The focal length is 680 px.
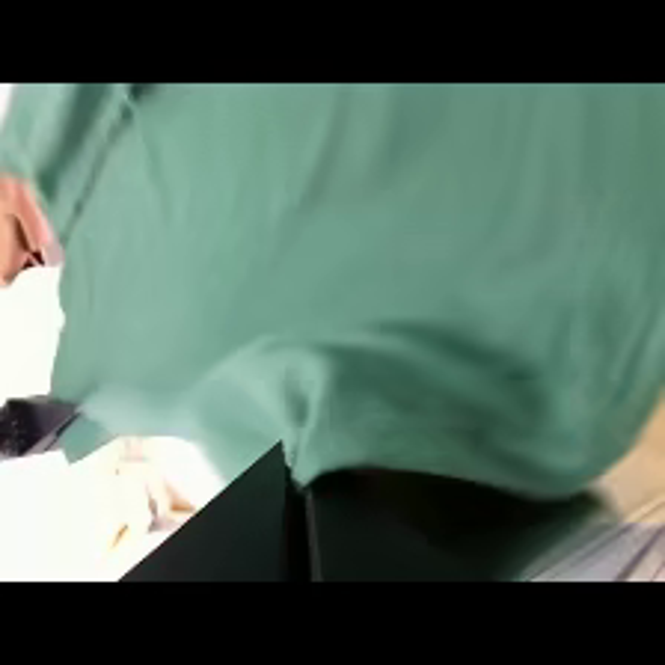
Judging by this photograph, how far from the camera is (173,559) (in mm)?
128

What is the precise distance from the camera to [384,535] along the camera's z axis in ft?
0.45

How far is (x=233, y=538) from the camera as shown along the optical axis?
134mm

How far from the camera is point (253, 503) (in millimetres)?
151

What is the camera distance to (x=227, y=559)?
0.422ft
